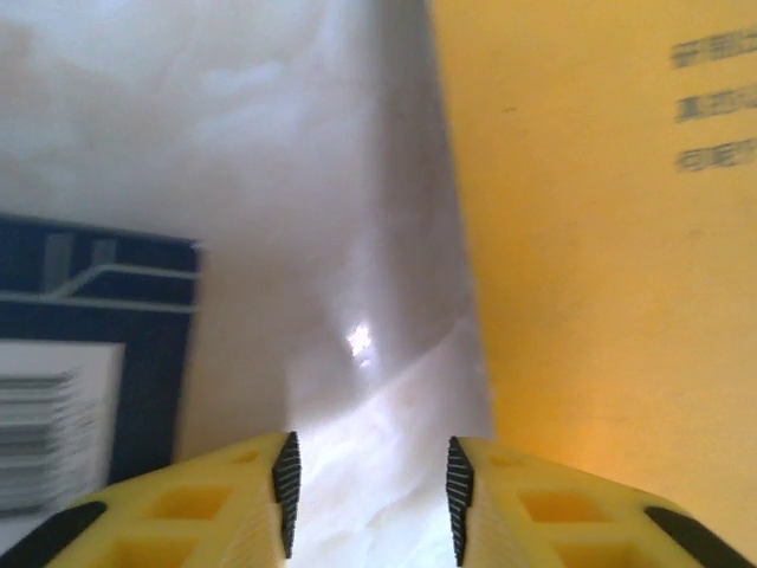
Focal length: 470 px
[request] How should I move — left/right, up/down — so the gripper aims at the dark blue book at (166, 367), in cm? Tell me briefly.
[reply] Shift 3.6 centimeters to the left and 2.4 centimeters up.
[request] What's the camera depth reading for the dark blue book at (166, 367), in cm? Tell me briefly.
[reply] 8.0 centimeters.
